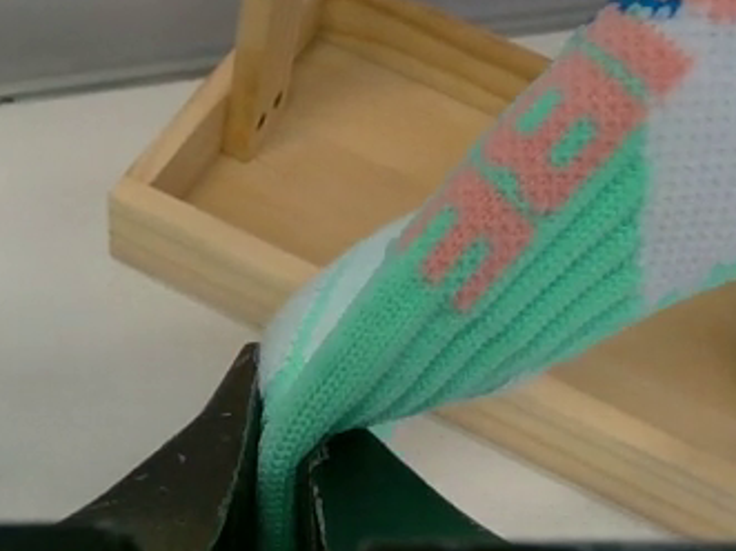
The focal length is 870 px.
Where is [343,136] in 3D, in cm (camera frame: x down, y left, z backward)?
(-8.4, 1.5, -52.8)

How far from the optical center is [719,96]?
93 millimetres

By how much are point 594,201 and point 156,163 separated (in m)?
0.356

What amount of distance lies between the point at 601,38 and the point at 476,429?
344mm

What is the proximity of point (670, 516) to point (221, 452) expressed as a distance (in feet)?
1.189

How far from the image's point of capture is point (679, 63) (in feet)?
0.303

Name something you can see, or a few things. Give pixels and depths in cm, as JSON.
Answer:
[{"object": "teal sock", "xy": [637, 149], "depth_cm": 9.4}]

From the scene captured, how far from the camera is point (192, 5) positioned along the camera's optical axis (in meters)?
0.582

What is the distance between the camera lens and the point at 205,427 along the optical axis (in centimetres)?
10.9

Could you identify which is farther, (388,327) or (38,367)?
(38,367)

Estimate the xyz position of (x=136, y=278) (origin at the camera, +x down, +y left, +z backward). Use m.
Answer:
(0.002, 0.120, -0.443)

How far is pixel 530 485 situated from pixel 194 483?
0.355 meters

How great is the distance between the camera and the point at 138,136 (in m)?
0.502

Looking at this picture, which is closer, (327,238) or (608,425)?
(608,425)

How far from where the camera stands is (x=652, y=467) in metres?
0.395

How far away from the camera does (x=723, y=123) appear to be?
0.308 ft

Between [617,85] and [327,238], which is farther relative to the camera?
[327,238]

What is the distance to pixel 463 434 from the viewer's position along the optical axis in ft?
1.414
